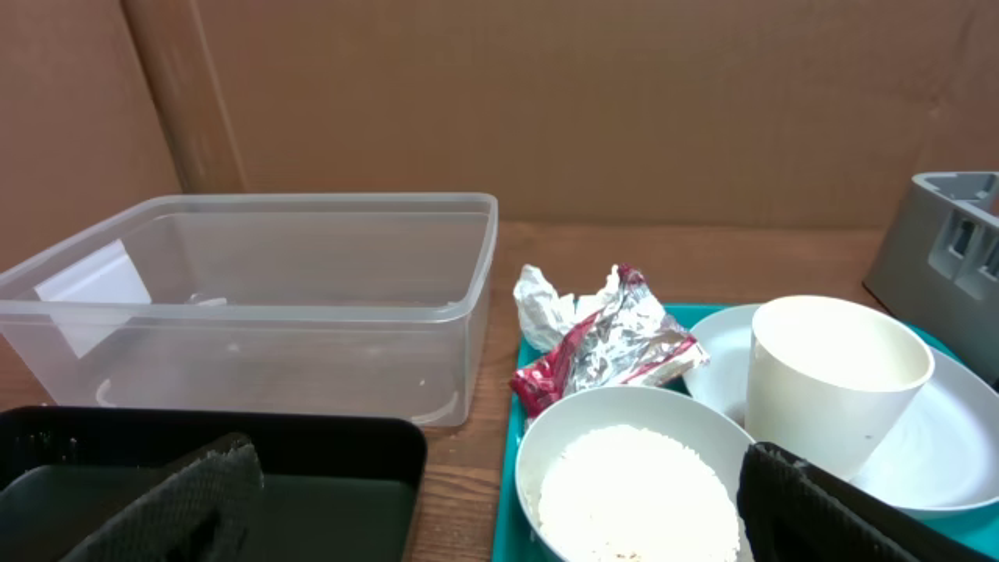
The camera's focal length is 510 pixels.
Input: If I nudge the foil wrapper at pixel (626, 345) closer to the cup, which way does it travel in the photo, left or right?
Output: right
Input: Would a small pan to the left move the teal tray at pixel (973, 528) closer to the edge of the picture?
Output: yes
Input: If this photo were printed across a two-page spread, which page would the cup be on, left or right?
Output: right
